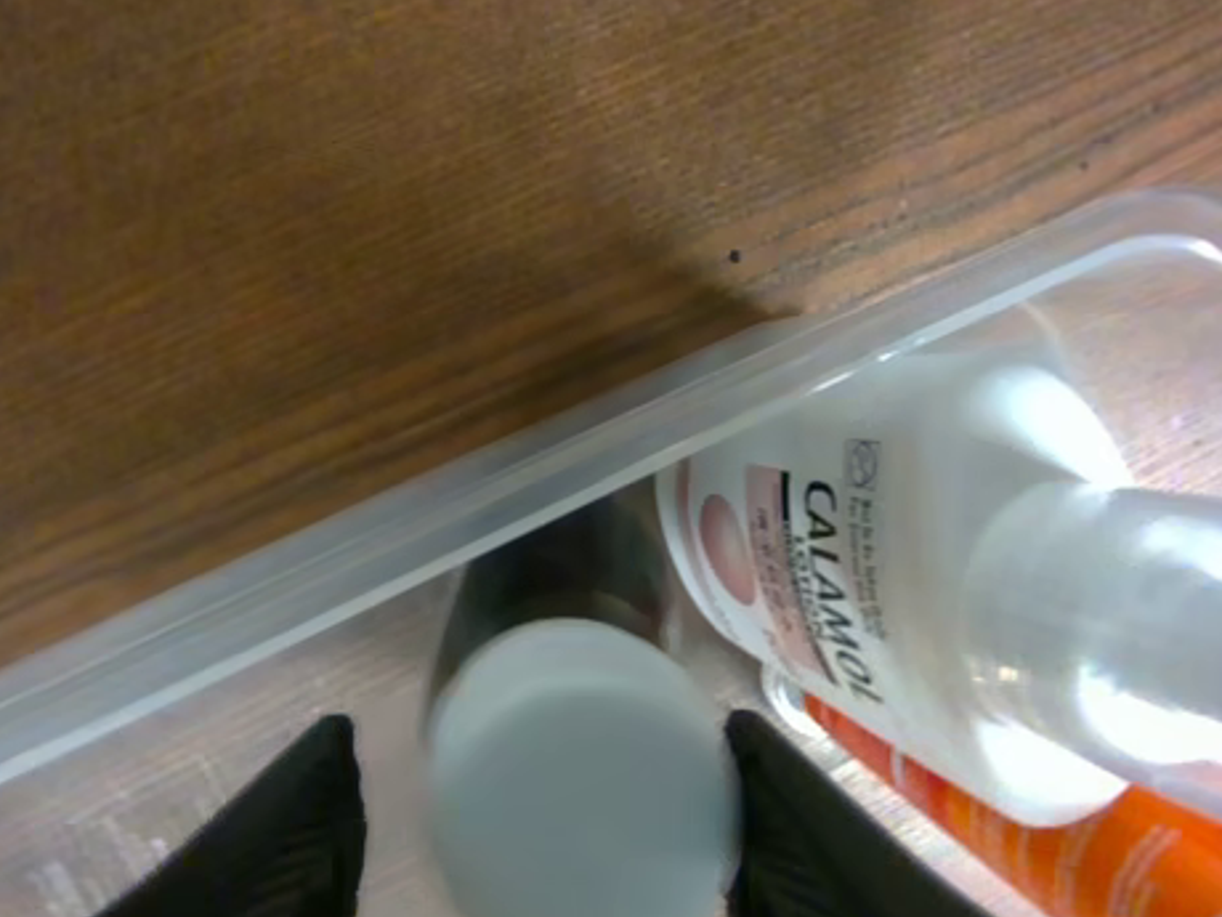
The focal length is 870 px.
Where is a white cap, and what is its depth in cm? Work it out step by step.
Pixel: (583, 809)
Opposite edges: (429, 774), (734, 774)
Span in the image = 734 - 429 = 305 px
Real span ~ 3.0 cm
Distance = focal length * real span / span in the image = 870 * 3.0 / 305 = 8.6 cm
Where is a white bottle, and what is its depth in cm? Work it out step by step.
Pixel: (912, 548)
Opposite edges: (924, 765), (1123, 466)
Span in the image = sqrt((1123 - 924)**2 + (765 - 466)**2) = 359 px
Real span ~ 4.8 cm
Distance = focal length * real span / span in the image = 870 * 4.8 / 359 = 11.6 cm
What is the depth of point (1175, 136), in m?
0.214
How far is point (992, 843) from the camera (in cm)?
13.4
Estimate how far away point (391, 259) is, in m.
0.185
